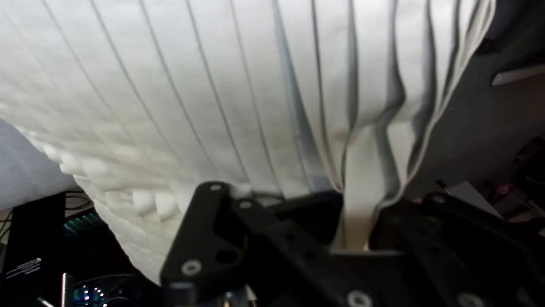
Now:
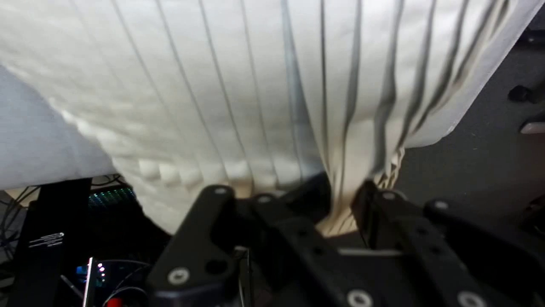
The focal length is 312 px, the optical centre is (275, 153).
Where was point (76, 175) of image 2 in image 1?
[37, 194]
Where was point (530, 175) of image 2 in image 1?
[511, 126]
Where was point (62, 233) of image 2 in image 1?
[39, 259]
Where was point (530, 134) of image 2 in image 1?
[501, 84]
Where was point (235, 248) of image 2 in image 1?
on the gripper
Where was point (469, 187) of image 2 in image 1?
[454, 148]
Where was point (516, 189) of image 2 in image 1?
[500, 142]
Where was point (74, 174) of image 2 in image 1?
[34, 193]
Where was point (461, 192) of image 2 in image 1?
[447, 155]
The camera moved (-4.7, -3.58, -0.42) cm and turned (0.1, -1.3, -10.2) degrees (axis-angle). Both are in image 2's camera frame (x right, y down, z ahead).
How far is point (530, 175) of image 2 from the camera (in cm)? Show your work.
In image 1: (511, 126)
Lens distortion: small
Without the rotation = (511, 126) rotated by (-0.1, 1.3, 10.2) degrees = (523, 170)
Parallax in x = 523 − 530 = -7 px, too small to triangulate
Depth ≈ 197.9 cm
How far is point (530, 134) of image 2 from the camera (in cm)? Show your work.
In image 1: (501, 84)
Lens distortion: small
Without the rotation = (501, 84) rotated by (-0.1, 1.3, 10.2) degrees = (521, 126)
Parallax in x = 521 − 530 = -9 px, too small to triangulate
Depth ≈ 164.5 cm
